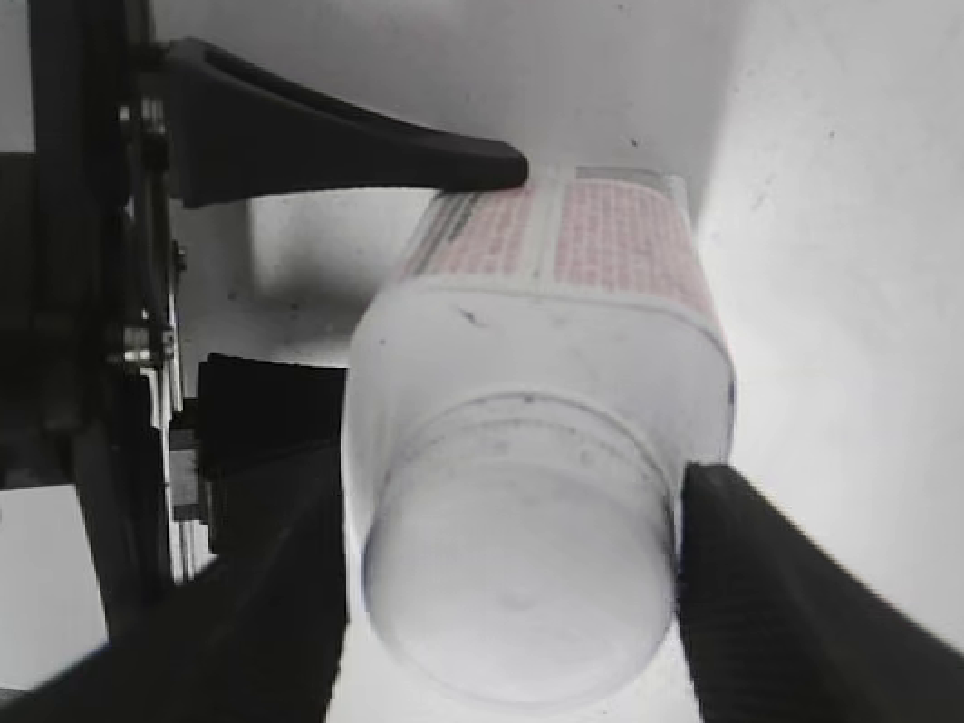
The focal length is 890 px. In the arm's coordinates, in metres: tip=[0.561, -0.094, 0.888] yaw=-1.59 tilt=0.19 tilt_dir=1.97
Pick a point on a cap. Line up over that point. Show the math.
Cap: pixel (519, 580)
Spot straight below the gripper: (514, 534)
Offset right in the picture ≈ 0.003 m
Offset up in the picture ≈ 0.006 m, after correcting for the viewing angle (in raw pixels, the point is below the landing spot)
Picture right, in the arm's axes = (cos(yaw), sin(yaw)) = (cos(-1.59), sin(-1.59)) = (-0.019, -1.000)
Picture up, in the arm's axes = (-sin(yaw), cos(yaw)) = (1.000, -0.019)
Move = offset right · picture right + offset up · picture up = 0.003 · (-0.019, -1.000) + 0.006 · (1.000, -0.019) = (0.006, -0.003) m
Goal = tip + move = (0.561, -0.094) + (0.006, -0.003) = (0.567, -0.097) m
Length of the move = √(0.006² + (-0.003)²) = 0.007 m
Lined up already (within 0.02 m)? 0.007 < 0.02, so yes
